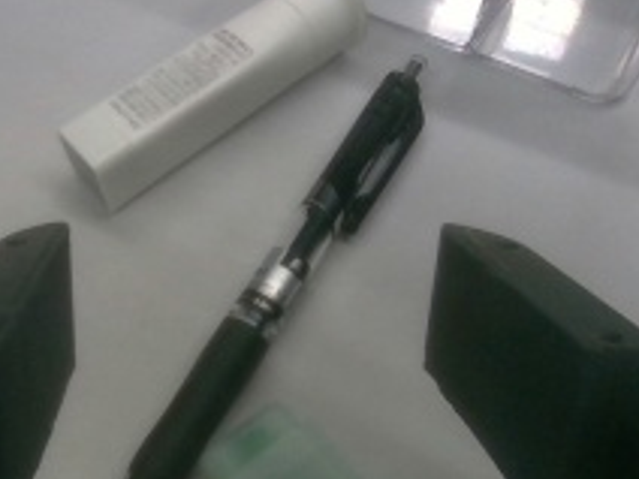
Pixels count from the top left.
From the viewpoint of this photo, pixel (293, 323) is 154 mm away.
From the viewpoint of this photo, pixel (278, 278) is 150 mm away.
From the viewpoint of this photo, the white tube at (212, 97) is 167 mm away.
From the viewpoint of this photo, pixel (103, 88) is 188 mm away.
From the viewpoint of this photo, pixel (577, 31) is 182 mm away.
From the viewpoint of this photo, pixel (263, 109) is 188 mm away.
